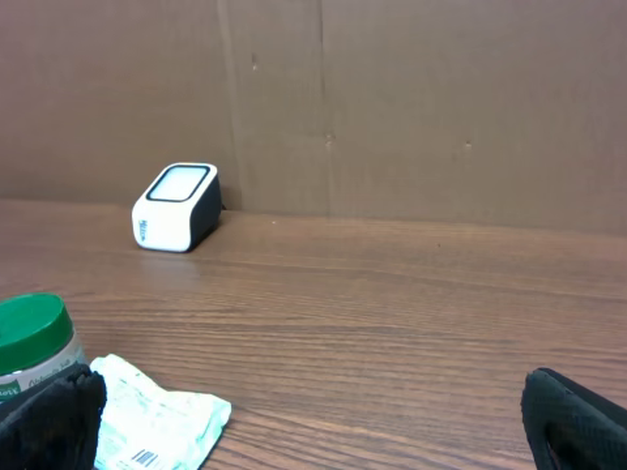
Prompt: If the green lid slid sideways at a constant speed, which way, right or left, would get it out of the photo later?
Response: right

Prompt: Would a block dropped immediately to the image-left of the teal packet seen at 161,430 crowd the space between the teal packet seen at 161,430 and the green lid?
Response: yes

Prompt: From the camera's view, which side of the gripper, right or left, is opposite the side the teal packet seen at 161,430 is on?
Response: right

